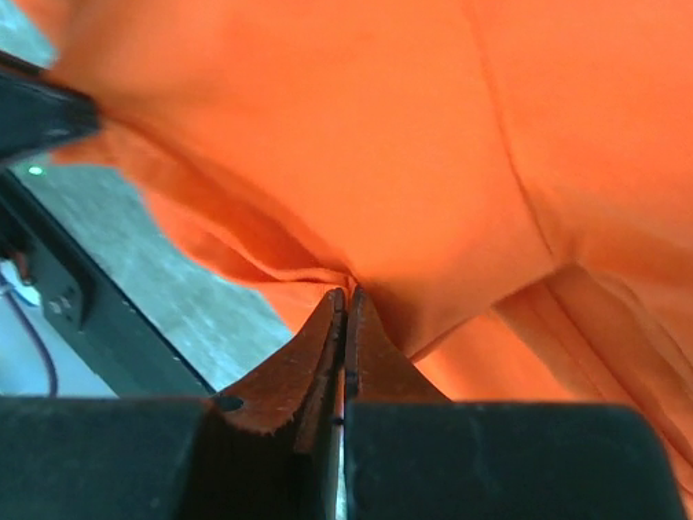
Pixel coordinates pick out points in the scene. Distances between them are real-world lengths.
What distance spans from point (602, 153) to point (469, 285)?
0.046 meters

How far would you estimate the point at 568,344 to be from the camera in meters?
0.142

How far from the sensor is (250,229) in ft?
0.577

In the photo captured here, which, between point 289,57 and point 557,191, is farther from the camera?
point 289,57

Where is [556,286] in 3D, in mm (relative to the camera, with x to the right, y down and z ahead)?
(56, 7, 141)

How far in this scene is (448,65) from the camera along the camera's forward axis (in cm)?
12.4

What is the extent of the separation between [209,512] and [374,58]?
11.9 centimetres

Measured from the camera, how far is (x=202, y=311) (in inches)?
11.28

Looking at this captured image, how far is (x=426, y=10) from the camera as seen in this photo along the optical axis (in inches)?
4.79

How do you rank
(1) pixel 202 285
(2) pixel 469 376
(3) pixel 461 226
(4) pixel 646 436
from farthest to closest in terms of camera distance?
(1) pixel 202 285 > (2) pixel 469 376 > (3) pixel 461 226 > (4) pixel 646 436

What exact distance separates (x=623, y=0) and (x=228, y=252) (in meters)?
0.140

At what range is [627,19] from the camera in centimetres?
9.9

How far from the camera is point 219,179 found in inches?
7.20

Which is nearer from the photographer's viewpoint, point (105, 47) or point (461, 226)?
point (461, 226)

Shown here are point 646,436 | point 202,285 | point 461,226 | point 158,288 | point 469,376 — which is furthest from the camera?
point 158,288

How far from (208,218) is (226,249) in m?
0.016

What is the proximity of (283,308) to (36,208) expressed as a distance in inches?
8.89

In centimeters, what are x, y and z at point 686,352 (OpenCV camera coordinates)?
(7.9, 2.2, 12.3)

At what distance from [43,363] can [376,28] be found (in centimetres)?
47.8

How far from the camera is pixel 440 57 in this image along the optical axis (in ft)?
0.409

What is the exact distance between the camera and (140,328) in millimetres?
344

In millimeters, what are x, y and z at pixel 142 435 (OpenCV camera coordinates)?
(-12, 11, 34)

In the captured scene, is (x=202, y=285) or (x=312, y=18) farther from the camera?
(x=202, y=285)
